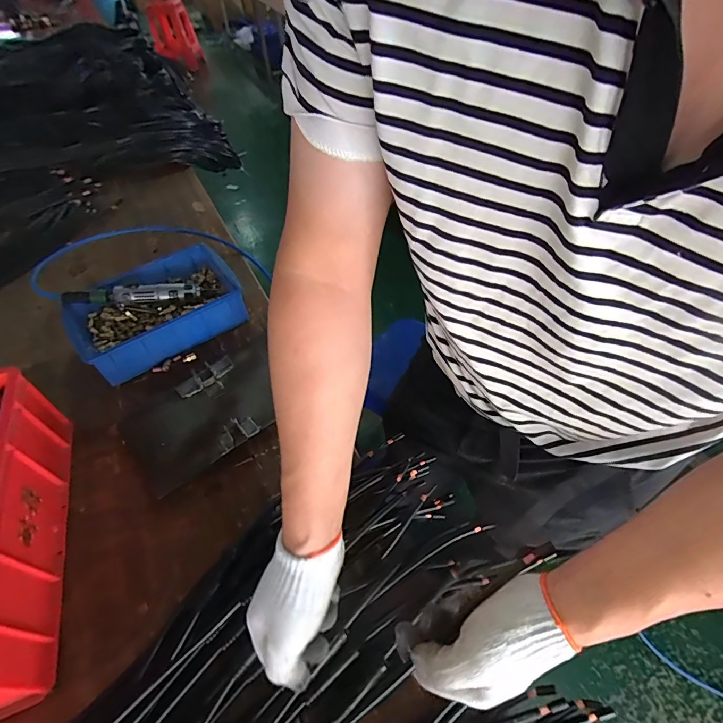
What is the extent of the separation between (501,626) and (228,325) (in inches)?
26.23

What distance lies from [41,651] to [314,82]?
24.64 inches

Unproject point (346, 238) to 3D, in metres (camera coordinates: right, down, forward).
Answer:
(-0.012, -0.096, 0.329)

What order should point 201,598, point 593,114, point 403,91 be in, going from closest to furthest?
point 593,114, point 403,91, point 201,598

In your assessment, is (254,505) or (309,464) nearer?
(309,464)

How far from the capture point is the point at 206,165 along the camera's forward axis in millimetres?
1312

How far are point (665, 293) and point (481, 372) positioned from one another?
0.520ft

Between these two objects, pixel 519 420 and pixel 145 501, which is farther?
pixel 145 501

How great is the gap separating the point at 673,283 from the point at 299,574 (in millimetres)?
336

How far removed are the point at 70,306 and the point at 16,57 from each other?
1454mm

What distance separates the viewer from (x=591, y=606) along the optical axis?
0.314m

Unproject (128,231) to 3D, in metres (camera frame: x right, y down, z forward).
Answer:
(-0.515, -0.288, 0.928)

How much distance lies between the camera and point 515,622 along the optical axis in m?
0.322

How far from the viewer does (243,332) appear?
815mm

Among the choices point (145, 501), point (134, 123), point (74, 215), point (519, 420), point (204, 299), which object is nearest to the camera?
point (519, 420)

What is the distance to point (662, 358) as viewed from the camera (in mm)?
279

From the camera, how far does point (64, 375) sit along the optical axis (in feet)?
2.384

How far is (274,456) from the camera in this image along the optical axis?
64.4 cm

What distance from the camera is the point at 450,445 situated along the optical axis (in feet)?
2.082

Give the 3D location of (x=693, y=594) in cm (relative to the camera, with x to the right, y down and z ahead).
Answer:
(23.2, 16.2, 29.3)

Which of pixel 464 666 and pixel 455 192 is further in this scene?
pixel 464 666

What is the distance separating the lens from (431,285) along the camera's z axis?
33.2 cm

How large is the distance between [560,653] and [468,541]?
228 mm
